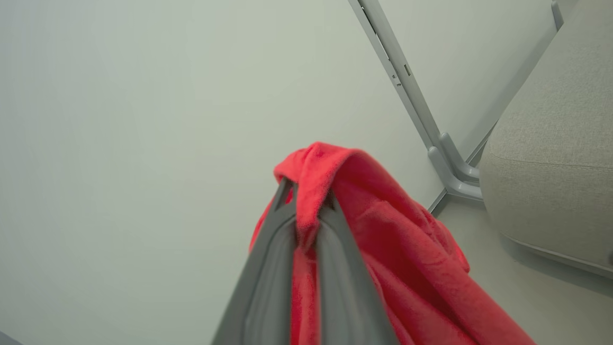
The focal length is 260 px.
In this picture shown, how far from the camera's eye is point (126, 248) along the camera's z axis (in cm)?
43.2

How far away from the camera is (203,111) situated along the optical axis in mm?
459

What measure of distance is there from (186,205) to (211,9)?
1.164 ft

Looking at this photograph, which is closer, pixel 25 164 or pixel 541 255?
pixel 25 164

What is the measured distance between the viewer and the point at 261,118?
520 millimetres

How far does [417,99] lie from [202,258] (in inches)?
26.36

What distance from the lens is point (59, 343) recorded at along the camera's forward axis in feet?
1.314

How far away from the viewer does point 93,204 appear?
15.60 inches

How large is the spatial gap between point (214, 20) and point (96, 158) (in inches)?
11.98

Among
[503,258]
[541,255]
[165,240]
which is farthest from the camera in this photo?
[503,258]

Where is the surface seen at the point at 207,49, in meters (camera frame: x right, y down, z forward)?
(-0.175, -0.219, 0.446)

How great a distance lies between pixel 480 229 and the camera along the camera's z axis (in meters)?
0.750

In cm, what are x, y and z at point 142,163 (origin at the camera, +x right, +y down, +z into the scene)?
(-27.3, -1.5, 42.3)

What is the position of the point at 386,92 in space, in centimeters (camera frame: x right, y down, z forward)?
(20.5, -20.6, 67.5)

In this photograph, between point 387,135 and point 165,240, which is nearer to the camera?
point 165,240

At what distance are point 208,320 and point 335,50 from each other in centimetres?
63.4

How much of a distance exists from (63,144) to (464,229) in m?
0.940

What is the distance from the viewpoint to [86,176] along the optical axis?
0.385 meters

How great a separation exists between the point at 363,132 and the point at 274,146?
0.794 ft

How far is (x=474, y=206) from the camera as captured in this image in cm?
81.5

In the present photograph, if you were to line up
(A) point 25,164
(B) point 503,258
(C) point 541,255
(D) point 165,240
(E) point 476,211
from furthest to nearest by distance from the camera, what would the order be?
(E) point 476,211 → (B) point 503,258 → (C) point 541,255 → (D) point 165,240 → (A) point 25,164

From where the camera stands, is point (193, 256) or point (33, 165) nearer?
point (33, 165)

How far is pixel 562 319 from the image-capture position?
50.9 centimetres
